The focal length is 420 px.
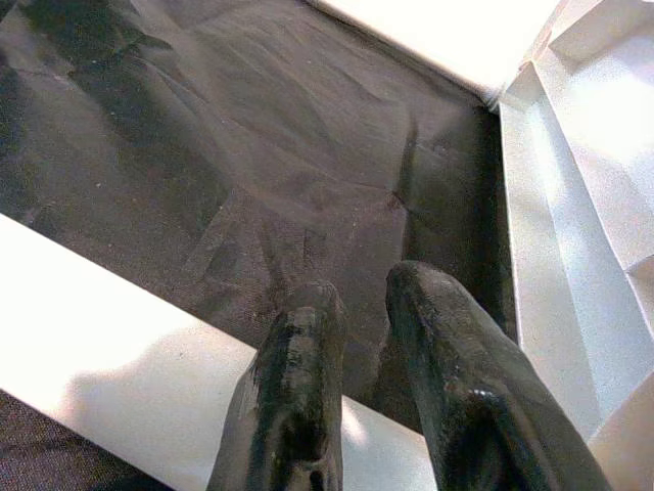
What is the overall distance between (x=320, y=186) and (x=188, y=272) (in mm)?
93

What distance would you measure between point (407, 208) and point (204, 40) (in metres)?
0.177

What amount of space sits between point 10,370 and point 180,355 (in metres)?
0.037

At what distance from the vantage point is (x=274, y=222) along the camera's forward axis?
0.174m

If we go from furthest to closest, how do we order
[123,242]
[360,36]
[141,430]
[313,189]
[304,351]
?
[360,36]
[313,189]
[123,242]
[141,430]
[304,351]

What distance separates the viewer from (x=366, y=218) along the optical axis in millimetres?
206

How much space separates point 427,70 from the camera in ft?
1.359

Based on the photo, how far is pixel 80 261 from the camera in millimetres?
118

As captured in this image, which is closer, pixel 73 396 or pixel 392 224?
pixel 73 396

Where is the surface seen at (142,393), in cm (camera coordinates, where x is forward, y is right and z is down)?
(10.0, -4.5, 3.7)

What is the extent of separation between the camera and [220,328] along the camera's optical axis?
124 millimetres

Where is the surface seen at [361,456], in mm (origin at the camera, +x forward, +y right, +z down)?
(98, 8, 51)

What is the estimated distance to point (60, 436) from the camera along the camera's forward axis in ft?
0.313

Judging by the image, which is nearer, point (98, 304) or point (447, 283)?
point (447, 283)

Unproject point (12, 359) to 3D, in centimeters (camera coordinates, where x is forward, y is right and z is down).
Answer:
(9.7, -7.5, 2.8)

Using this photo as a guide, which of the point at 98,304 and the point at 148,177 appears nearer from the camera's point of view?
the point at 98,304

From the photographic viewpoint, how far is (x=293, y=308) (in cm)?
8.0

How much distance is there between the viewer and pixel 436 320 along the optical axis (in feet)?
0.231

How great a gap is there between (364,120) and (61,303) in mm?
220

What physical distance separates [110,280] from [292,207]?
0.291ft

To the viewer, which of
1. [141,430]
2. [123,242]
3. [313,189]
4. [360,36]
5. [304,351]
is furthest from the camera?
[360,36]

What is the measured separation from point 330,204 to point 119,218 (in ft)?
0.315

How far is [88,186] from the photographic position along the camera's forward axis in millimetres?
148
